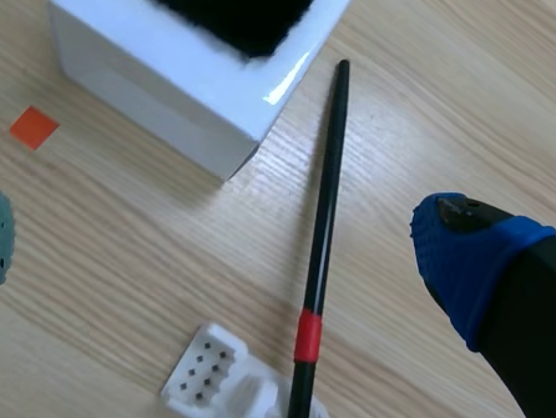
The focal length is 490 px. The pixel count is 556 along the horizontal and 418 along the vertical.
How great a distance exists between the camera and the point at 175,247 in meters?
0.282

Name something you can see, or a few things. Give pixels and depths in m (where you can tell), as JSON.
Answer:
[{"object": "small white stand", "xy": [223, 387], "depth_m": 0.248}, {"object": "red band", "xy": [311, 336]}, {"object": "black charging rod", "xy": [325, 210], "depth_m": 0.291}, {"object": "white box", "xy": [168, 65], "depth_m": 0.215}]

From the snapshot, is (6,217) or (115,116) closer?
(6,217)

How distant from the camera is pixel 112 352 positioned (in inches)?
10.31

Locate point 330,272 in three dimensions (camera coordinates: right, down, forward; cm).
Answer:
(3.3, 4.0, 31.0)

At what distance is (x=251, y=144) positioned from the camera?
22.8 cm

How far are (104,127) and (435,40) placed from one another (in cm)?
24.9

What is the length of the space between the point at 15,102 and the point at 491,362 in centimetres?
27.0

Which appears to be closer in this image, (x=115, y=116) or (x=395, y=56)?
(x=115, y=116)

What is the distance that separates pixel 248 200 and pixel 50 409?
157 mm

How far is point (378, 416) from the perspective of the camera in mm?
304

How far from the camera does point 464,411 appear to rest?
32.3cm

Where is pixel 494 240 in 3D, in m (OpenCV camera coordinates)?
(0.039, 0.006, 0.090)

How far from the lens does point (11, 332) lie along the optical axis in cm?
24.8

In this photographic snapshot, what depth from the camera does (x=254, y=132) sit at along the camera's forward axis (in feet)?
0.731

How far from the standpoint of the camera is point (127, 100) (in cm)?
25.9

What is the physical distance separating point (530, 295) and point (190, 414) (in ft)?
0.679

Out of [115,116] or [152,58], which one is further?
[115,116]
